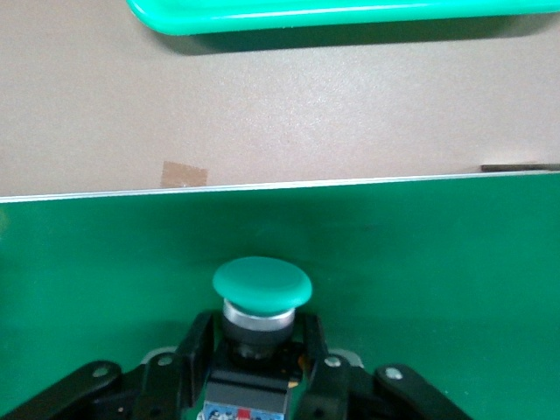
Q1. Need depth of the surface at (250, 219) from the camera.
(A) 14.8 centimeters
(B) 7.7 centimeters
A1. A

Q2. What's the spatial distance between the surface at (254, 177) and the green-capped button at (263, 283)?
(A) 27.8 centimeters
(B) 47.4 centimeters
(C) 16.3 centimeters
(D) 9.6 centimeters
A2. D

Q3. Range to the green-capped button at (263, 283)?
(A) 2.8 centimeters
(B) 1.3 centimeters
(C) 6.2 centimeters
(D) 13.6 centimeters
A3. D

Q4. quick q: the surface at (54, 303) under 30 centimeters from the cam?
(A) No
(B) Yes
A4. B

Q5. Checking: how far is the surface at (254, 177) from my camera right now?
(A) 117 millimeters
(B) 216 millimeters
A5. B

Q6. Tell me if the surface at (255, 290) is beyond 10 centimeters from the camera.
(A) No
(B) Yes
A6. B

